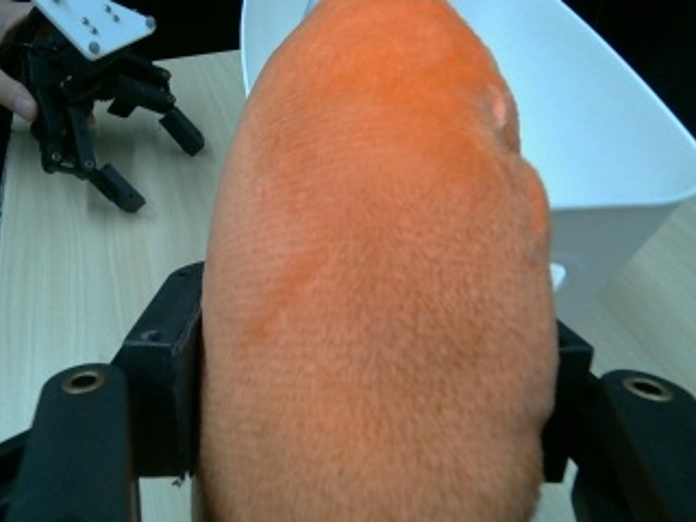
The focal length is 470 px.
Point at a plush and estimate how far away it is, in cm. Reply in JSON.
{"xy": [377, 386], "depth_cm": 5.9}
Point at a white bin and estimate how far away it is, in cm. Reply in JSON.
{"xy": [614, 155], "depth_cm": 24.1}
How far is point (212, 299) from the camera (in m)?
0.077
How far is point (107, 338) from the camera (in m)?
0.303
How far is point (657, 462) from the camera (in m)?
0.053
